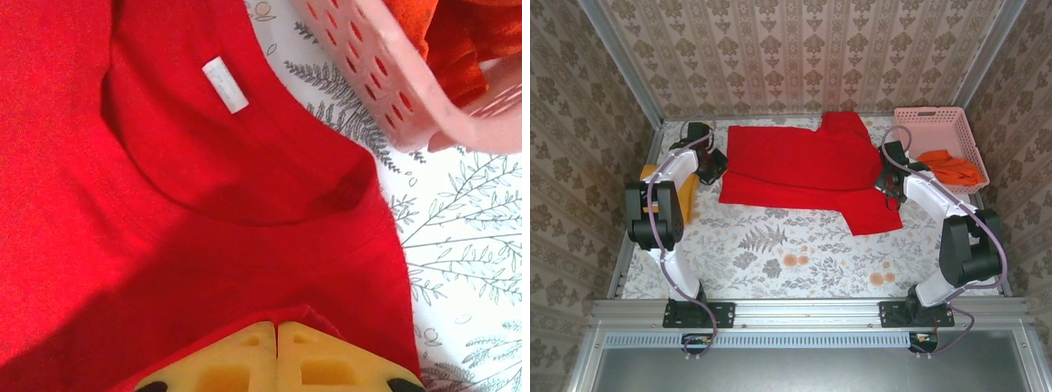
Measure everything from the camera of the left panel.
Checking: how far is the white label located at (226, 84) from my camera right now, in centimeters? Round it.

About 17 cm.

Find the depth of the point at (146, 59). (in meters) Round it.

About 0.18 m.

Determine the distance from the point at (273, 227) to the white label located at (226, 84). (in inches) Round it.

About 3 in.

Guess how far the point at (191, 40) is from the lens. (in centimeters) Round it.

About 18 cm.

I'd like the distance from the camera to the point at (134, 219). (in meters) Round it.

About 0.18 m.

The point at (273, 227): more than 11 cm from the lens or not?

Yep.

